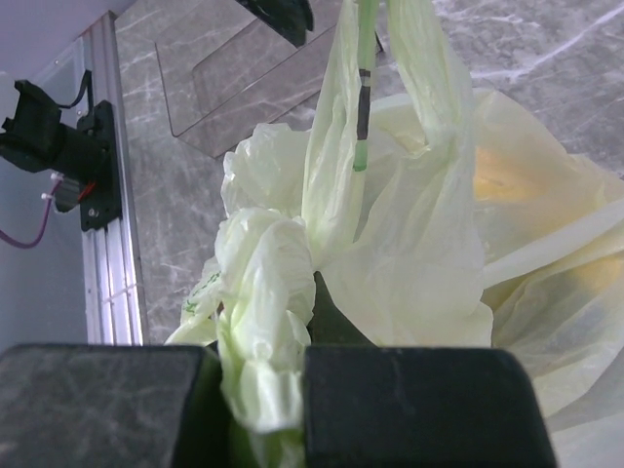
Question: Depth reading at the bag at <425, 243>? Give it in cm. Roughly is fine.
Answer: 15 centimetres

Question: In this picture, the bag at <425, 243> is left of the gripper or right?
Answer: Right

